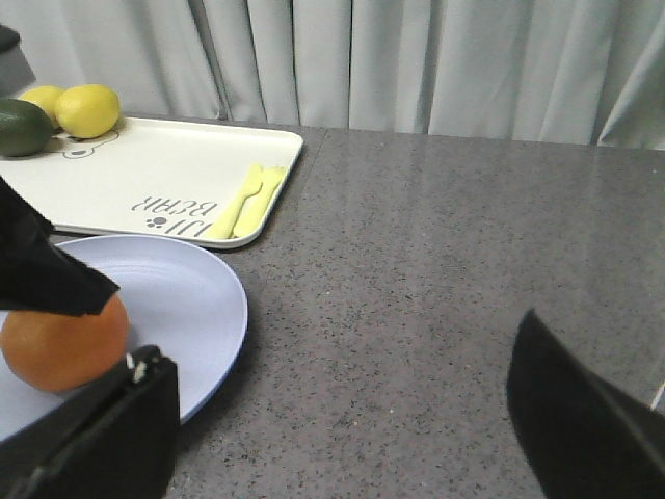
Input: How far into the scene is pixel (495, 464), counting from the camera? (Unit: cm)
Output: 30.5 cm
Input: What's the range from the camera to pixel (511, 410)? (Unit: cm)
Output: 11.6 cm
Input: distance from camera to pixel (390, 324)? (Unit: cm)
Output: 40.0 cm
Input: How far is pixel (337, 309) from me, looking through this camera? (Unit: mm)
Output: 415 mm
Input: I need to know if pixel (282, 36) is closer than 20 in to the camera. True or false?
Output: False
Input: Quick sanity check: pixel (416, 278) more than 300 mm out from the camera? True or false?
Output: True
